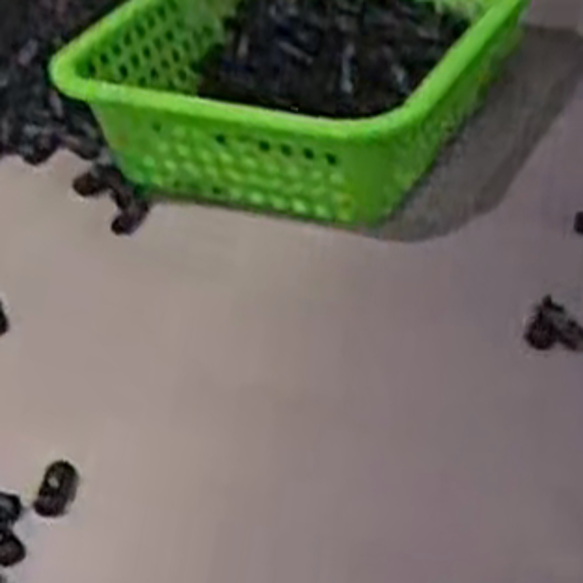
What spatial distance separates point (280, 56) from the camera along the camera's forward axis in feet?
2.899

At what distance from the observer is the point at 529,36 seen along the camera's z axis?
87.3 centimetres

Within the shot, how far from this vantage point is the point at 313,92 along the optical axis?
0.893 meters

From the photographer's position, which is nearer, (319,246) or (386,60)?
(319,246)

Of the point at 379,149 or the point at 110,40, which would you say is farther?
the point at 110,40

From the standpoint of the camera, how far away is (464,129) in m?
0.836

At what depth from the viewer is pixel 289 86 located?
2.909 ft

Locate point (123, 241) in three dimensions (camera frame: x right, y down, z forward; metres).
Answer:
(-0.092, -0.027, 0.781)

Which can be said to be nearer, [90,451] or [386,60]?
[90,451]

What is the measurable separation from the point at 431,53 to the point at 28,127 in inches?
10.19

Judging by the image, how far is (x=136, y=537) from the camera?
0.793 m

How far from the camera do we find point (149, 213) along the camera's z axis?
0.797m

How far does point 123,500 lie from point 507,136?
1.101 feet

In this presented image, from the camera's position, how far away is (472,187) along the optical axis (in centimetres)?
90.7

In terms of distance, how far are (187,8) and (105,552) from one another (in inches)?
13.37

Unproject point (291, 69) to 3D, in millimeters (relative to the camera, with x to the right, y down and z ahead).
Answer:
(1, -136, 886)

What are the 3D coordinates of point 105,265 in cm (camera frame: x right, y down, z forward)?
(-10.2, -1.3, 77.8)

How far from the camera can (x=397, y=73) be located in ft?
2.845

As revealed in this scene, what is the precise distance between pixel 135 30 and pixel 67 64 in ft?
0.223

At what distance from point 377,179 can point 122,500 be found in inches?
8.98

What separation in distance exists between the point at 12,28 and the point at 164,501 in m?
0.343
